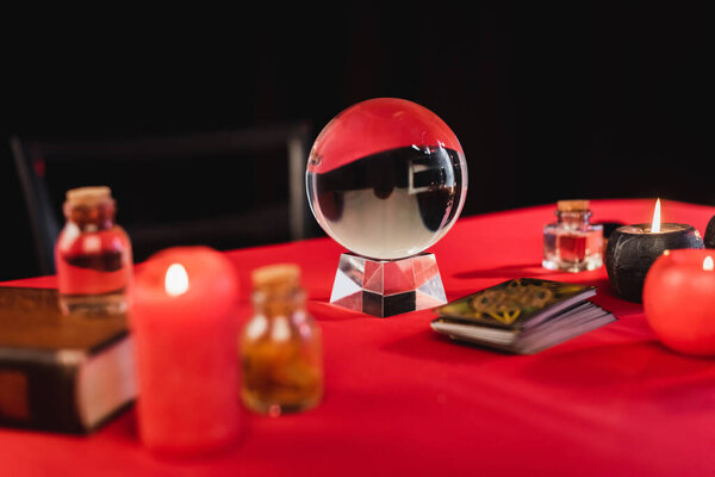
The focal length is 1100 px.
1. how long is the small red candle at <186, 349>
10.0 cm
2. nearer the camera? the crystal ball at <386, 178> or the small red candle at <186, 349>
The small red candle
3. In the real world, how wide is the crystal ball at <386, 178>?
10.8 cm
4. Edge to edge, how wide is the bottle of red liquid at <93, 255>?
4.4 cm
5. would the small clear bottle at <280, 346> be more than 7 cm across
No
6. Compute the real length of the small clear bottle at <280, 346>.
7.6 cm
